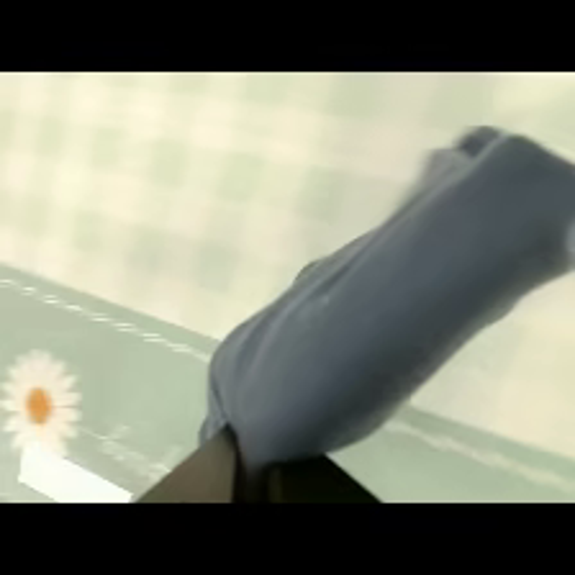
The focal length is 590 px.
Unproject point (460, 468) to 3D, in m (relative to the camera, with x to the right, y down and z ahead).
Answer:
(0.154, 0.109, 0.429)

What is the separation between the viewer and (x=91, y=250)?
23.33 inches

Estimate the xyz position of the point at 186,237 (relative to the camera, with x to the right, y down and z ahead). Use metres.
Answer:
(-0.057, -0.074, 0.531)

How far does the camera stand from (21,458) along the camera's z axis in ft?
2.189

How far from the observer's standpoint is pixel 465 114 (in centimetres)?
40.5

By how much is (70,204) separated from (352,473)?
15.03 inches

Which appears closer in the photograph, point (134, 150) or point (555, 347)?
point (555, 347)

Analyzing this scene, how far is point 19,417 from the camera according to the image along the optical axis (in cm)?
66.4

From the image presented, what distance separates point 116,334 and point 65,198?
0.499 feet

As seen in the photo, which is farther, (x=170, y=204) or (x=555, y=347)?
(x=170, y=204)

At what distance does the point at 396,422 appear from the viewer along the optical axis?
449 mm

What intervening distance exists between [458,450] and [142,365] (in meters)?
0.296

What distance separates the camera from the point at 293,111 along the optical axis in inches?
18.52

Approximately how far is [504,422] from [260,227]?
0.785ft

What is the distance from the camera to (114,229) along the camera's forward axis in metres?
0.574

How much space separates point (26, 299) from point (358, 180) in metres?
0.391

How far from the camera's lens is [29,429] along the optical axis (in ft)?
2.154

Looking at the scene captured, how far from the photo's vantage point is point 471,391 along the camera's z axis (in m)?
0.420

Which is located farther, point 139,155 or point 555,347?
point 139,155

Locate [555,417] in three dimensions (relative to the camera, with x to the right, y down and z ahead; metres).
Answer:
(0.205, 0.065, 0.395)

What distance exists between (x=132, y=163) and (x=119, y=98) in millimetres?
63
